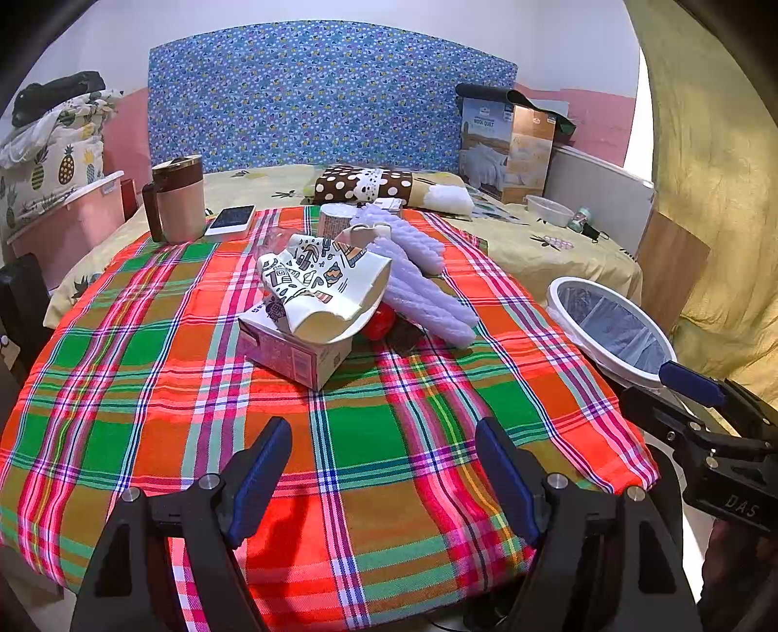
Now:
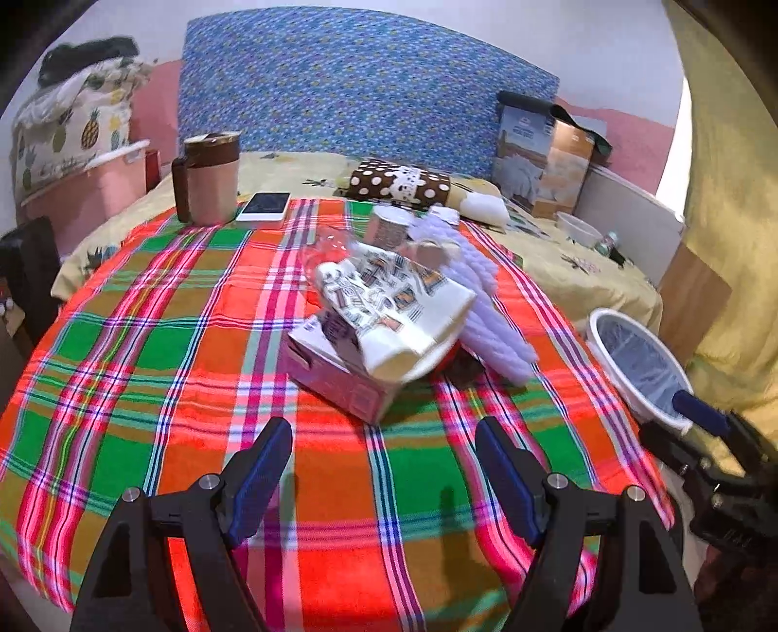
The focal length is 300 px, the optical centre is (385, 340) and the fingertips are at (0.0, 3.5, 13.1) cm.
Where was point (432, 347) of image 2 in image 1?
[358, 313]
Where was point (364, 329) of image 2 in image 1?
[288, 298]
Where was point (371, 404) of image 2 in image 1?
[308, 368]
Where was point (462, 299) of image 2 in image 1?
[379, 266]
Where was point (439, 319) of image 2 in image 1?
[361, 287]
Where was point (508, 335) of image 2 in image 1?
[443, 300]
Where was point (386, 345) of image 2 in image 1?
[306, 309]
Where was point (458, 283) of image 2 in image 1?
[377, 254]
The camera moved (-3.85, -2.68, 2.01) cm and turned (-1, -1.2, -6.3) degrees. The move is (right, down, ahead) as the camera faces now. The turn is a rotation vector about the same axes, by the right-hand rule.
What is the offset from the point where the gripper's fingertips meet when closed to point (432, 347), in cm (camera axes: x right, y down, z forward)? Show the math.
Same point in image 1: (358, 313)
Lens distortion: small
Corrected for the turn = (358, 313) rotated by (1, 1.2, 6.3) degrees = (368, 305)
Shift in x = 368 - 432 = -64 px
Pixels from centre = 368 - 385 = -17 px
Depth = (focal length * move right - pixels from centre * move ahead) / shift = (300 * (-3.85) - (-17) * 2.01) / (-64) = (-1155 - (-34.17)) / (-64) = -1120.83 / (-64) = 17.5 cm
Right of the camera = (x - centre x) * depth / focal length = (432 - 385) * 17.5 / 300 = 2.7 cm
Down from the camera = (y - centre y) * depth / focal length = (347 - 340) * 17.5 / 300 = 0.4 cm
From the fingertips = (right, down, depth) - fingertips = (2.7, 0.4, 17.5) - (0.0, 3.5, 13.1) = (2.7, -3.1, 4.4) cm
Between the fingers? no
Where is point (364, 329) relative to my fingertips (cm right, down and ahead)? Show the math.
Same point in image 1: (288, 298)
Lens distortion: too large to triangulate
Depth: about 14.7 cm
Right of the camera = (x - centre x) * depth / focal length = (364 - 385) * 14.7 / 300 = -1.0 cm
Down from the camera = (y - centre y) * depth / focal length = (329 - 340) * 14.7 / 300 = -0.5 cm
From the fingertips = (right, down, depth) - fingertips = (-1.0, -0.5, 14.7) - (0.0, 3.5, 13.1) = (-1.0, -4.0, 1.6) cm
Between the fingers? no
